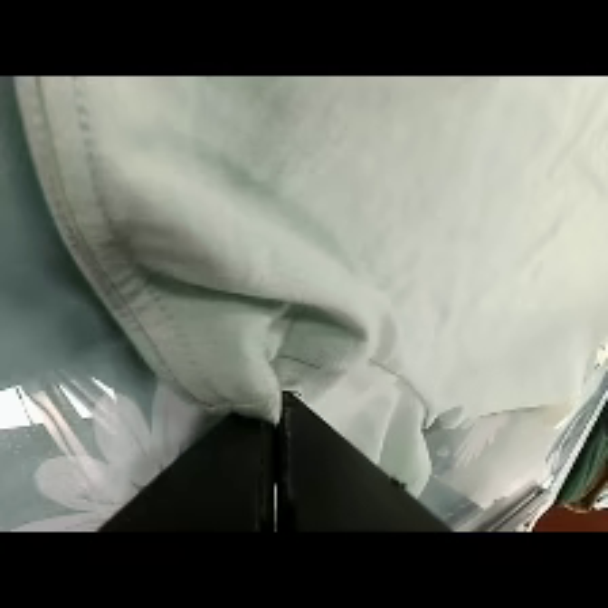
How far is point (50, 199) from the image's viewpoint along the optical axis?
12.3 centimetres

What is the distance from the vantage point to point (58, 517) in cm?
16.4

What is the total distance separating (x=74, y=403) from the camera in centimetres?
14.9

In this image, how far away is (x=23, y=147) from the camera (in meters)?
0.114

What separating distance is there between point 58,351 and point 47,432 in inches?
0.84

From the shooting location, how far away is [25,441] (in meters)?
0.145

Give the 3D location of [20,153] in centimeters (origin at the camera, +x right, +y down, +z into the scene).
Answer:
(-4.6, -2.8, 11.5)

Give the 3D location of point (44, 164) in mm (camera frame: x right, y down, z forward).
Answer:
(-43, -27, 118)

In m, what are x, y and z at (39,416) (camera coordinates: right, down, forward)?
(-0.054, 0.023, 0.144)

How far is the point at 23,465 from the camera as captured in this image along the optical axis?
14.8cm

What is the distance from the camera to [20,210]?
0.120 meters

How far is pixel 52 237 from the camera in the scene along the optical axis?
0.127 m

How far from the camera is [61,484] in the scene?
159mm
